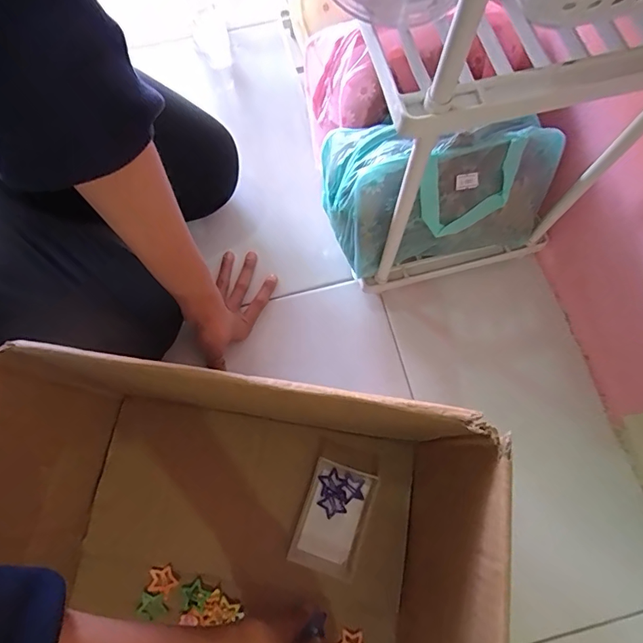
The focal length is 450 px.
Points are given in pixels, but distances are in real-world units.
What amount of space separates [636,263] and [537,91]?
22.4 centimetres

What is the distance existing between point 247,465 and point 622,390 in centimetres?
38.4

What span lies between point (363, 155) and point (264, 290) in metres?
0.19

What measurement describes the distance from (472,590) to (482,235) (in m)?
0.30

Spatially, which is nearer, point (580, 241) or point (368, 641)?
point (368, 641)

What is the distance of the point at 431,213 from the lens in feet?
1.31

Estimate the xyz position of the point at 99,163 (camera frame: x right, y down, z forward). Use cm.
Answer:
(-12.3, -8.7, 25.1)

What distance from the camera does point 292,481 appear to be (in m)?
0.45

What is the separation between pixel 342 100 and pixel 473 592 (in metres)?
0.41

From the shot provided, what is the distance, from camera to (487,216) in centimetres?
43.1

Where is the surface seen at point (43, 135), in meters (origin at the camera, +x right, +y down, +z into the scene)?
(-0.148, -0.098, 0.240)

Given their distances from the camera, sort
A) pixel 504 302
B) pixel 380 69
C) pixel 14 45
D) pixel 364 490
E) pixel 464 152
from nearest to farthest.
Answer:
pixel 14 45 < pixel 380 69 < pixel 464 152 < pixel 364 490 < pixel 504 302

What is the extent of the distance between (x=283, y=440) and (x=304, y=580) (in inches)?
5.17

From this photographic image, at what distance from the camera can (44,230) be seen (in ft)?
1.26

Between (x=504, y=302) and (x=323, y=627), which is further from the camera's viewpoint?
(x=504, y=302)

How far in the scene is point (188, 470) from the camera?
45.2 centimetres

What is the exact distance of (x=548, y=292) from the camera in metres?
0.53

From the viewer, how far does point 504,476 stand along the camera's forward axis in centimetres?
27.3

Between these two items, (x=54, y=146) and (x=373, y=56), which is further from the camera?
(x=373, y=56)

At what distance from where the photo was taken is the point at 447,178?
1.276 feet

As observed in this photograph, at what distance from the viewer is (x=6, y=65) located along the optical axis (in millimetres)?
222

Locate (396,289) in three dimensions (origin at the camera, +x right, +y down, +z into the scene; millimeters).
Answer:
(85, -35, 513)

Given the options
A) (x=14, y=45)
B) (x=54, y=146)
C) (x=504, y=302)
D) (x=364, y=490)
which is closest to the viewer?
(x=14, y=45)
